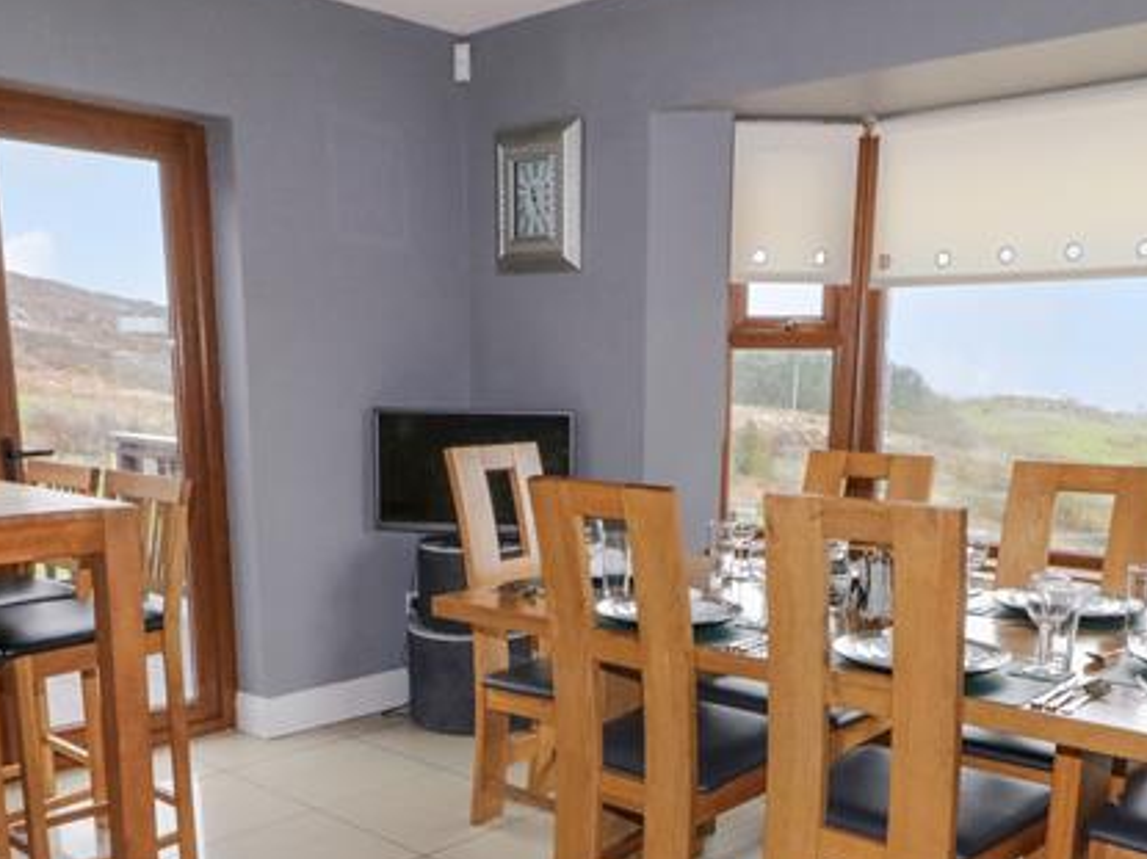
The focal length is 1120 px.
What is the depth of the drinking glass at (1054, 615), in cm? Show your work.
Edge pixels: (1057, 572), (1057, 674)
Actual span ≈ 19.2 cm
Apparent span = 674 - 572 = 102 px
Distance from the camera = focal length * actual span / apparent span = 1120 * 19.2 / 102 = 210.8 cm
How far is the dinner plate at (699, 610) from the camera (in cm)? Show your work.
Edge pixels: (595, 607), (739, 611)
Actual span ≈ 30.7 cm
Apparent span = sqrt((739 - 595)^2 + (611 - 607)^2) = 144 px
Distance from the camera = focal length * actual span / apparent span = 1120 * 30.7 / 144 = 238.8 cm
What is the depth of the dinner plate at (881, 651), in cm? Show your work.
Edge pixels: (831, 648), (1008, 657)
Actual span ≈ 33.1 cm
Apparent span = sqrt((1008 - 831)^2 + (657 - 648)^2) = 177 px
Distance from the camera = focal length * actual span / apparent span = 1120 * 33.1 / 177 = 209.4 cm
